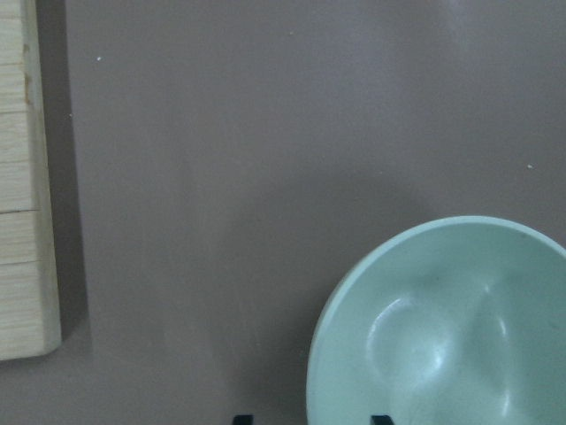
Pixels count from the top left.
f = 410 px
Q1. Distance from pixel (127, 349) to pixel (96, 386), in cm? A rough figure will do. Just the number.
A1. 2

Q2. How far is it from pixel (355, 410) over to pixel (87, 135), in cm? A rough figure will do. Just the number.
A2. 18

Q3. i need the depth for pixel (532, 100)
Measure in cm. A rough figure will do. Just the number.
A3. 24

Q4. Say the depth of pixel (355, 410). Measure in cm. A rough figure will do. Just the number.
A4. 19

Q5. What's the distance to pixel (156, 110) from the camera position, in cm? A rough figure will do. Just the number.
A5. 21

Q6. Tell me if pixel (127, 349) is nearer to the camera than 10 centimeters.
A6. No.

